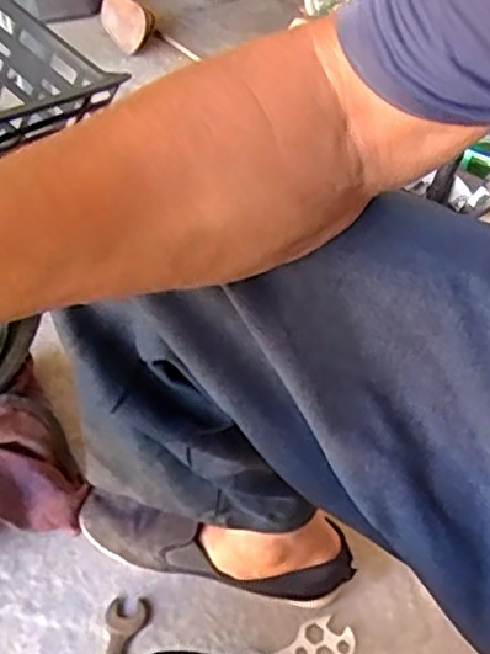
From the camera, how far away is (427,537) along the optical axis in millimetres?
361

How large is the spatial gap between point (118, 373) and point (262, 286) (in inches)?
4.11

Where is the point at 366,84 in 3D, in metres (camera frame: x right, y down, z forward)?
(0.051, -0.101, 0.287)

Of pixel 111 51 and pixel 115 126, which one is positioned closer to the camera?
pixel 115 126

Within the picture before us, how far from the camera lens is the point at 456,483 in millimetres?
367

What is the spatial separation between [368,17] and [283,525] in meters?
0.418

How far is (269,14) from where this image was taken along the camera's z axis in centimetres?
155.7

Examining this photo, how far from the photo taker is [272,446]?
383mm

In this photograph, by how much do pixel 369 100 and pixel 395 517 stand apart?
202 millimetres

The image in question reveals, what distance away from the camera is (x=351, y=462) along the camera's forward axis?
1.148ft

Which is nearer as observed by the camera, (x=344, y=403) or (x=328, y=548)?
(x=344, y=403)

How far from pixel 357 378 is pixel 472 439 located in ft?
0.215

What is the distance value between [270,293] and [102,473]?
1.012ft

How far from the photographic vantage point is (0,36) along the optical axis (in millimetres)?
503

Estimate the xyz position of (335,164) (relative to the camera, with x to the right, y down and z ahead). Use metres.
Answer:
(0.039, -0.070, 0.301)

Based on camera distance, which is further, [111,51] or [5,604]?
[111,51]

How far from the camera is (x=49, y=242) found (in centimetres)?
24.3

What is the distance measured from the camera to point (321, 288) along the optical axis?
0.339 meters

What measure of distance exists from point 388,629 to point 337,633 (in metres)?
0.046

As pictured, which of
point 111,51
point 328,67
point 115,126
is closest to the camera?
point 115,126

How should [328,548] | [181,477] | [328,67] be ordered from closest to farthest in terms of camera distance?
[328,67] < [181,477] < [328,548]

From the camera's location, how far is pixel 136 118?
10.40 inches

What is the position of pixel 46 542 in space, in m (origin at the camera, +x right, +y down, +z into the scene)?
(-0.193, 0.208, 0.736)
